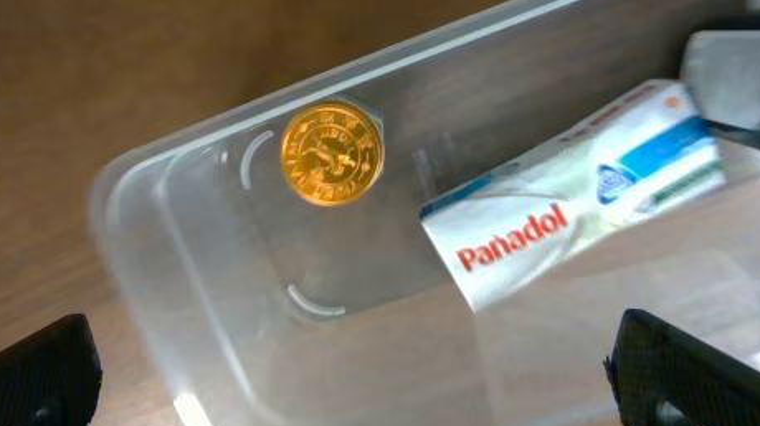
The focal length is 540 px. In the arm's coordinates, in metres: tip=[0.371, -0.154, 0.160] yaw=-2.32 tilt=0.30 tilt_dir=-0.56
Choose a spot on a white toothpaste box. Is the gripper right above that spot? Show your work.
White toothpaste box: at (631, 162)
Spot straight below the gripper: (374, 191)
Error right in the picture ~ 0.106 m
Error up in the picture ~ 0.011 m
Picture right, in the arm's axes = (cos(yaw), sin(yaw)) = (cos(-2.32), sin(-2.32)) = (-0.681, -0.732)
Picture up, in the arm's axes = (-sin(yaw), cos(yaw)) = (0.732, -0.681)
Move = error right * picture right + error up * picture up = 0.106 * (-0.681, -0.732) + 0.011 * (0.732, -0.681) = (-0.064, -0.085) m
Target = tip + move = (0.371, -0.154) + (-0.064, -0.085) = (0.307, -0.239) m
Length of the move = sqrt((-0.064)**2 + (-0.085)**2) = 0.106 m
Lined up (within 0.02 m)? 0.106 >= 0.02, so no
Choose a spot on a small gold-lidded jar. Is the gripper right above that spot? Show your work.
Small gold-lidded jar: at (331, 137)
Spot straight below the gripper: (374, 191)
Error right in the picture ~ -0.017 m
Error up in the picture ~ 0.021 m
Picture right, in the arm's axes = (cos(yaw), sin(yaw)) = (cos(-2.32), sin(-2.32)) = (-0.681, -0.732)
Picture up, in the arm's axes = (-sin(yaw), cos(yaw)) = (0.732, -0.681)
Move = error right * picture right + error up * picture up = -0.017 * (-0.681, -0.732) + 0.021 * (0.732, -0.681) = (0.027, -0.002) m
Target = tip + move = (0.371, -0.154) + (0.027, -0.002) = (0.398, -0.156) m
Length of the move = sqrt(0.027**2 + (-0.002)**2) = 0.027 m
Lined up (within 0.02 m)? 0.027 >= 0.02, so no
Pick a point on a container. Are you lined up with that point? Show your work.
Container: at (323, 349)
Spot straight below the gripper: (374, 191)
Error right in the picture ~ -0.028 m
Error up in the picture ~ -0.099 m
Picture right, in the arm's axes = (cos(yaw), sin(yaw)) = (cos(-2.32), sin(-2.32)) = (-0.681, -0.732)
Picture up, in the arm's axes = (-sin(yaw), cos(yaw)) = (0.732, -0.681)
Move = error right * picture right + error up * picture up = -0.028 * (-0.681, -0.732) + (-0.099) * (0.732, -0.681) = (-0.053, 0.088) m
Target = tip + move = (0.371, -0.154) + (-0.053, 0.088) = (0.318, -0.066) m
Length of the move = sqrt((-0.053)**2 + 0.088**2) = 0.103 m
Lined up (within 0.02 m)? 0.103 >= 0.02, so no
